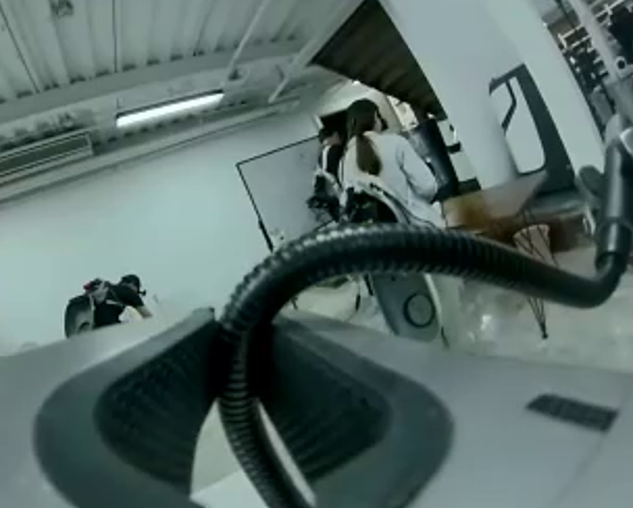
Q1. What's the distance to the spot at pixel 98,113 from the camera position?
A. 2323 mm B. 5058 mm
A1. A

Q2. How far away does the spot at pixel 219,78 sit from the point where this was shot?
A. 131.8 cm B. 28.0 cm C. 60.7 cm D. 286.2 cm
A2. D

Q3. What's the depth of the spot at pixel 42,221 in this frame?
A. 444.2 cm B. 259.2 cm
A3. B

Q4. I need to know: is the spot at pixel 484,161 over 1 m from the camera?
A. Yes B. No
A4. A

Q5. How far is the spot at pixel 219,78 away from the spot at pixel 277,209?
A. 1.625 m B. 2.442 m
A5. A

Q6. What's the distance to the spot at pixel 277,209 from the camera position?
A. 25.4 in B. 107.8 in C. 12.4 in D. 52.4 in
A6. B

